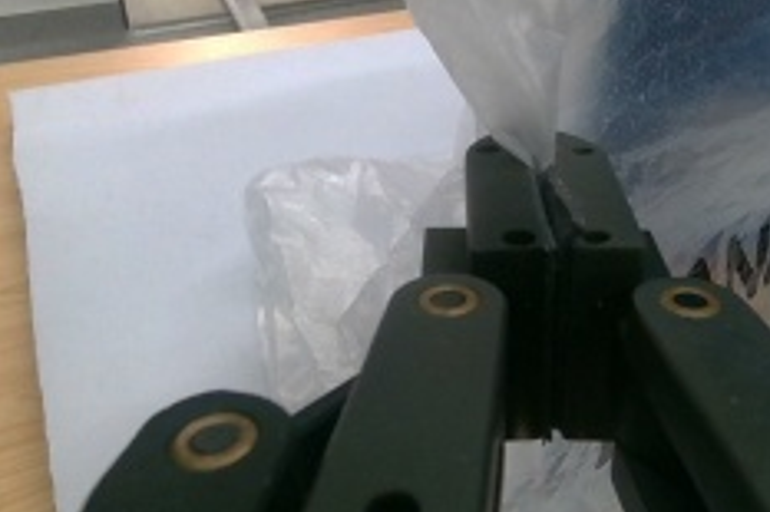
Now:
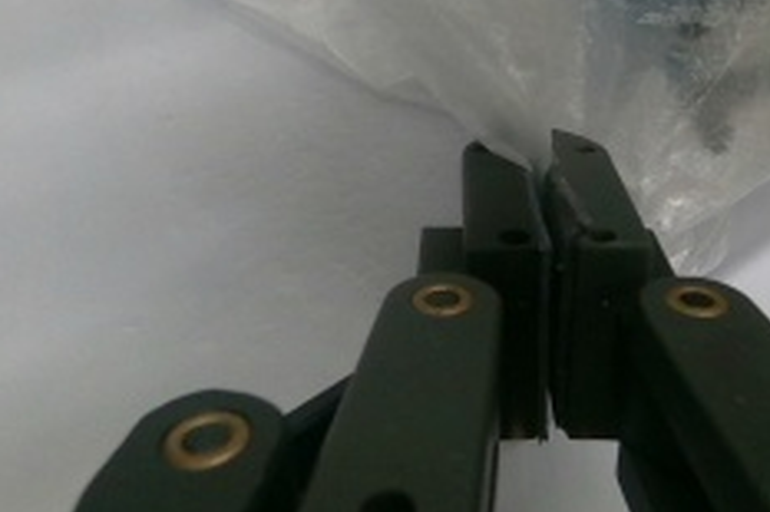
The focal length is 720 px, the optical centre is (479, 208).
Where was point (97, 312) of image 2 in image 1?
out of view
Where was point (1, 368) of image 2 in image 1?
out of view
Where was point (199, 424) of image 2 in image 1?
on the gripper
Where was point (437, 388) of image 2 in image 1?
on the gripper
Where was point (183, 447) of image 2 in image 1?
on the gripper
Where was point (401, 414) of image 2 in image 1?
on the gripper
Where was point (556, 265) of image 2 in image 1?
on the gripper
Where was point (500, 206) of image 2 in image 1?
on the gripper
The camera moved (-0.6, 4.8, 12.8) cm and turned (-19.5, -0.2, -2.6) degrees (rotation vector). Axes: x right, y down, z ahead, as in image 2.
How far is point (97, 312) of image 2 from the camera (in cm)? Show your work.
In image 1: out of view, so can't triangulate
Estimated depth ≈ 11.1 cm
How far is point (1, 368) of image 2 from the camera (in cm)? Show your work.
In image 1: out of view, so can't triangulate
Estimated depth ≈ 10.6 cm
